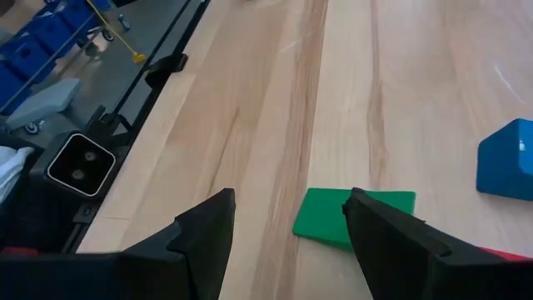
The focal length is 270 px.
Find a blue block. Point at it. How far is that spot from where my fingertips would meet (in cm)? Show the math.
Where the fingertips would meet: pixel (294, 197), depth ≈ 10.9 cm
Blue block: pixel (506, 158), depth ≈ 12.1 cm
Ahead = object depth - fingertip depth = 12.1 - 10.9 = 1.2 cm
Right of the fingertips ≈ 9.7 cm
Down from the fingertips ≈ -1.5 cm
Straight-line distance = sqrt(ahead^2 + right^2 + down^2) = sqrt(1.2^2 + 9.7^2 + (-1.5)^2) = 9.9 cm
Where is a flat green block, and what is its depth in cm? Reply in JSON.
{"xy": [325, 214], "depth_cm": 14.9}
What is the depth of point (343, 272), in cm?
13.6
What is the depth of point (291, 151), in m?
0.192
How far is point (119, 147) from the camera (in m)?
0.265
